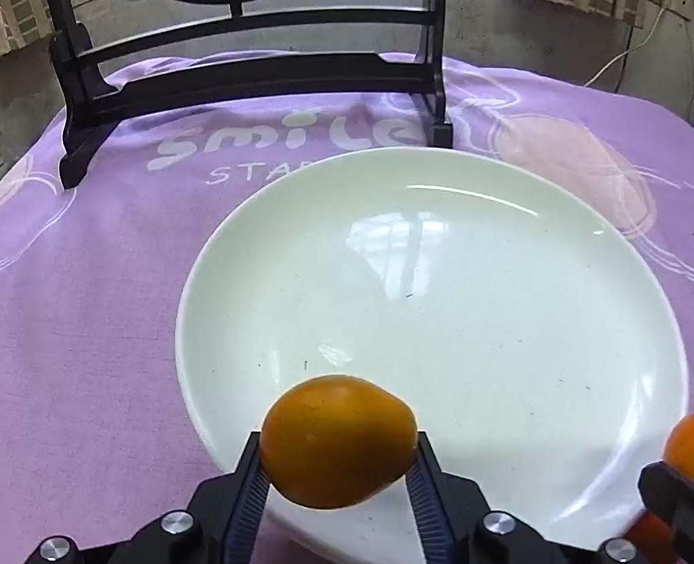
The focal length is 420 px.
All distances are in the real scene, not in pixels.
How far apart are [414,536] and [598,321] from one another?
159mm

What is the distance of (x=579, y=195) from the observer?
0.972 feet

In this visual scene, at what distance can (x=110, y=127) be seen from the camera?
386 millimetres

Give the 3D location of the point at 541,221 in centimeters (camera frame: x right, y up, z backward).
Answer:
(12.7, 4.3, -25.1)

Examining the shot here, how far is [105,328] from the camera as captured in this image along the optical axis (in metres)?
0.210

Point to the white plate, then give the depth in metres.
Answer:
(479, 275), 0.231 metres

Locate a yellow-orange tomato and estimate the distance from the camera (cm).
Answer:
(340,442), 9.3 cm

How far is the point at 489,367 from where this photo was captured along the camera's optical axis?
0.191m

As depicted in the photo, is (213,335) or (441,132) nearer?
(213,335)

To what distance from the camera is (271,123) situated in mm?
357

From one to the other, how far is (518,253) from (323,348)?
13.5 cm

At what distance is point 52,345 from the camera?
0.201m

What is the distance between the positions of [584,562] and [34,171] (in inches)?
19.54

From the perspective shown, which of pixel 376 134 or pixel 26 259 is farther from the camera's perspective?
pixel 376 134

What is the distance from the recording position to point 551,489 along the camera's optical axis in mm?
148

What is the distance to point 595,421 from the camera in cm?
16.8

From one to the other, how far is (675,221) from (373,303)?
289 millimetres

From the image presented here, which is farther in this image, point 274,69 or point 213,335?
point 274,69

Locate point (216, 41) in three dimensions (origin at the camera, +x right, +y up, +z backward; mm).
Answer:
(-308, 603, -870)
